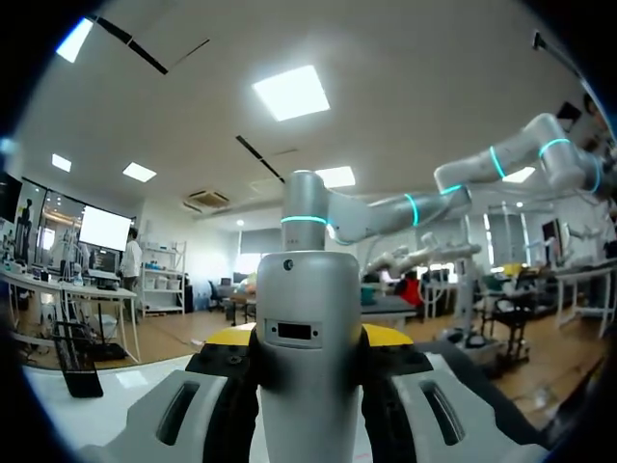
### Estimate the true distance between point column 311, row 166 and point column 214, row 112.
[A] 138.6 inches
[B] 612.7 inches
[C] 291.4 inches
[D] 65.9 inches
[D]

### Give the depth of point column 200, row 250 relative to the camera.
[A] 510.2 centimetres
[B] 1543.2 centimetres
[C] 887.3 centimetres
[A]

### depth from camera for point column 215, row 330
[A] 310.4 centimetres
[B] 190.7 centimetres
[A]

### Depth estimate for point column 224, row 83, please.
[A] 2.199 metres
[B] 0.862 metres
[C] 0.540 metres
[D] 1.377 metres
[D]

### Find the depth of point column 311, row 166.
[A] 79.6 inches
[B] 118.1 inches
[B]

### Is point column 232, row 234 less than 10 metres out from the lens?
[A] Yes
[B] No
[A]

